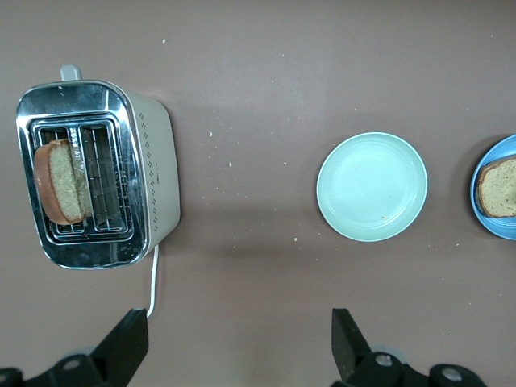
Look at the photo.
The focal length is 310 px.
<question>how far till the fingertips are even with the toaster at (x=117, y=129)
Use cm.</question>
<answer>about 23.9 centimetres</answer>
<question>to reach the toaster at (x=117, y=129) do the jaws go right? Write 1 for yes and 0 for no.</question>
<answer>0</answer>
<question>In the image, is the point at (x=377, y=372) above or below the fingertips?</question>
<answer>below</answer>
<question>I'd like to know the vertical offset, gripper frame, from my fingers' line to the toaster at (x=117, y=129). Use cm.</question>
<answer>up 12.7 centimetres</answer>
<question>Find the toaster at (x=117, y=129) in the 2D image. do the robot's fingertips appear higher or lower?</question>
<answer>lower</answer>
